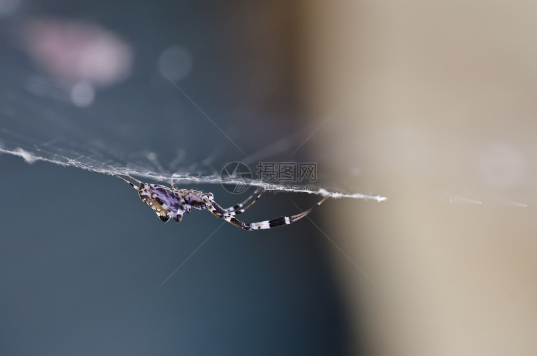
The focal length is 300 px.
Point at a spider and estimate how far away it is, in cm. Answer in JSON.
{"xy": [201, 202], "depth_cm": 3.4}
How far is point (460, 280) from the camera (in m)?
0.043
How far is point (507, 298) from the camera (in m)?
0.038
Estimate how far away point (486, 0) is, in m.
0.031
